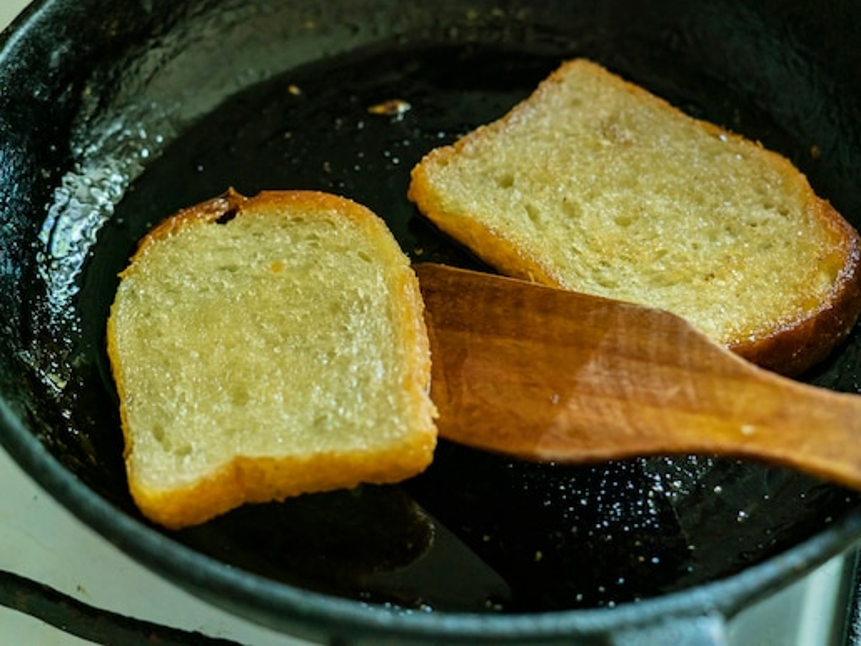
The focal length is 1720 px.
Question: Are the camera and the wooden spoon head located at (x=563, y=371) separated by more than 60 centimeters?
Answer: nope

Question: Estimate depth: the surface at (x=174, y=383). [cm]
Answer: 40.9 centimeters

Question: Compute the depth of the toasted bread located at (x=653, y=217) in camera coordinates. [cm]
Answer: 44.8 centimeters

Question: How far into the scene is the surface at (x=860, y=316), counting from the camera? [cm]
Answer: 44.3 centimeters

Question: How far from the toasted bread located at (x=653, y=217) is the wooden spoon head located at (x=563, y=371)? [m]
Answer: 0.073 meters

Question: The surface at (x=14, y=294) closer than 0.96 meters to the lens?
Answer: yep

